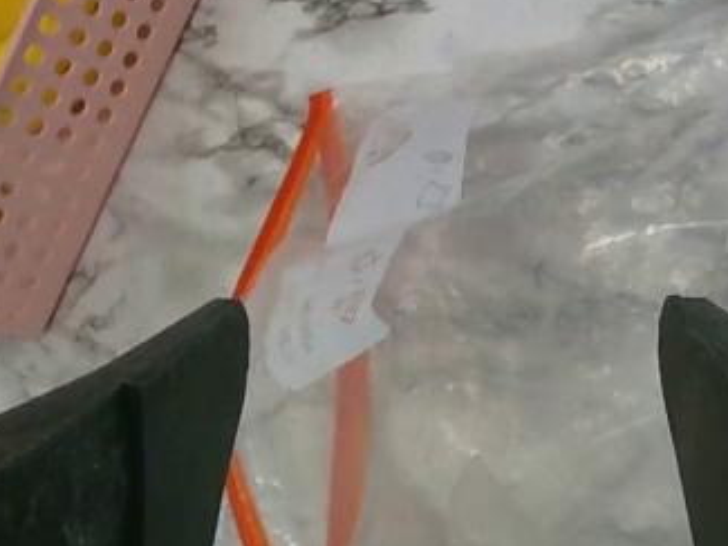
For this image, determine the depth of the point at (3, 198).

~41.7 centimeters

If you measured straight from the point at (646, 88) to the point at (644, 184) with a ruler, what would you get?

~3.6 centimeters

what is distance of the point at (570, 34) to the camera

~32.9 centimeters

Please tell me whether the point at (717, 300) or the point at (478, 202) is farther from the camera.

the point at (478, 202)

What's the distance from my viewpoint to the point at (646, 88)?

~30.9 centimeters

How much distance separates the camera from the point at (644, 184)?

~30.4 centimeters

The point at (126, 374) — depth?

~11.1 centimeters

